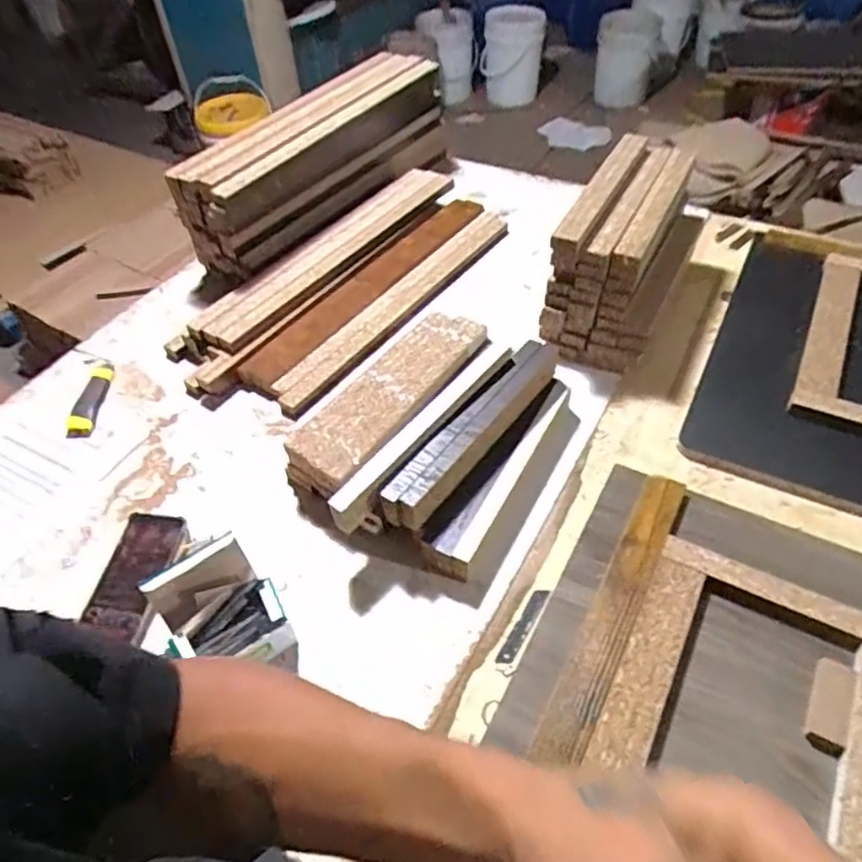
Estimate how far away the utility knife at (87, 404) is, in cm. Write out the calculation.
Edges: (109, 362), (71, 438)
Real size parallel to the image plane ~ 12.4 cm
Size in pixels = sqrt((109 - 71)**2 + (438 - 362)**2) = 85 px
Focal length ~ 650 px
Distance = focal length * real size / size in pixels = 650 * 12.4 / 85 = 94.8 cm
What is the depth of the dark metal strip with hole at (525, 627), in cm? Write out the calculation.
Edges: (544, 590), (501, 664)
Real size parallel to the image plane ~ 9.4 cm
Size in pixels = sqrt((544 - 501)**2 + (664 - 590)**2) = 86 px
Distance = focal length * real size / size in pixels = 650 * 9.4 / 86 = 71.0 cm
